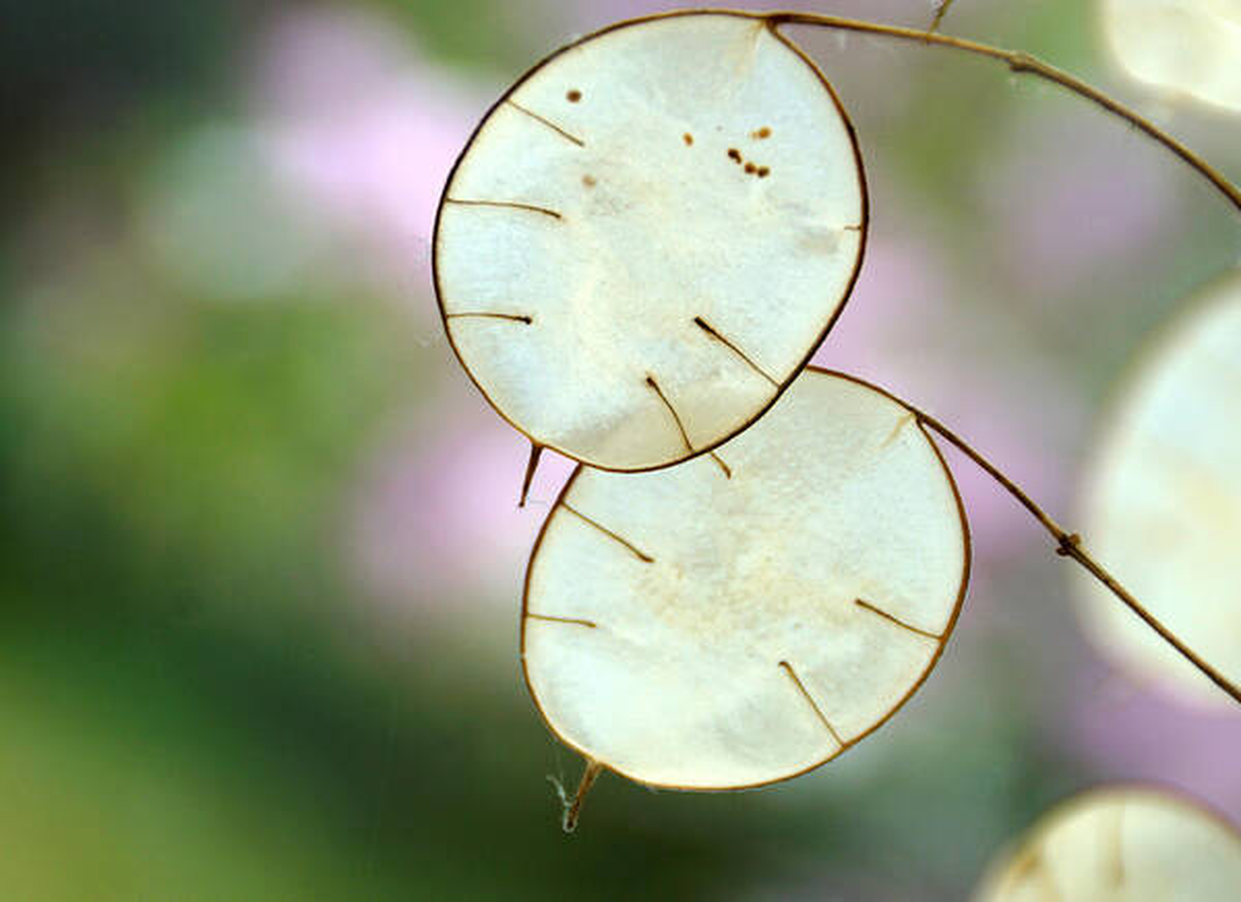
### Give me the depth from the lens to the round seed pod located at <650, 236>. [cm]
roughly 16.7 centimeters

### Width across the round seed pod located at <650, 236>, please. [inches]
roughly 1.3 inches

